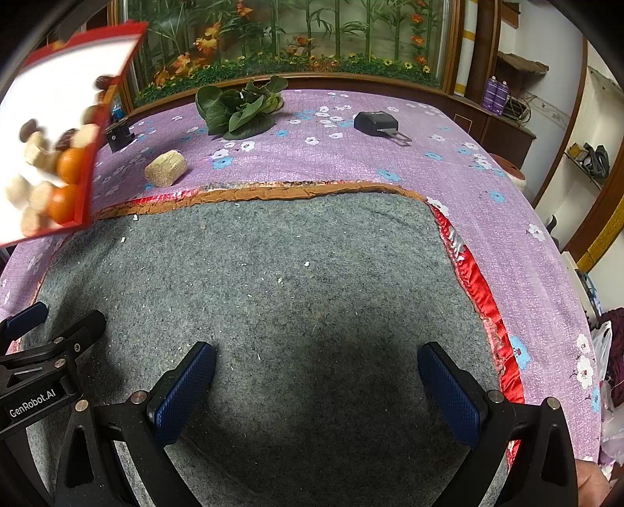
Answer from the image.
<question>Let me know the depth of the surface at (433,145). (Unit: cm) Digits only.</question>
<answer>27.1</answer>
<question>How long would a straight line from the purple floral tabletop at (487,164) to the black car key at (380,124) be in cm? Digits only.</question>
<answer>16.0</answer>
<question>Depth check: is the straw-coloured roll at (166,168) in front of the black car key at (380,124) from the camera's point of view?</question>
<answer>Yes.</answer>
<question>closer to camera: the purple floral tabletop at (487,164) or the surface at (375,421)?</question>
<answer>surface at (375,421)</answer>
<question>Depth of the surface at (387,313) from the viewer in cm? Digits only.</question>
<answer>12.2</answer>
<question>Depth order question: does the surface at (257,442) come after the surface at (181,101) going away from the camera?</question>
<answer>No.</answer>
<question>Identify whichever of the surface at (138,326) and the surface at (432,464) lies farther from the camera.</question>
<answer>surface at (138,326)</answer>
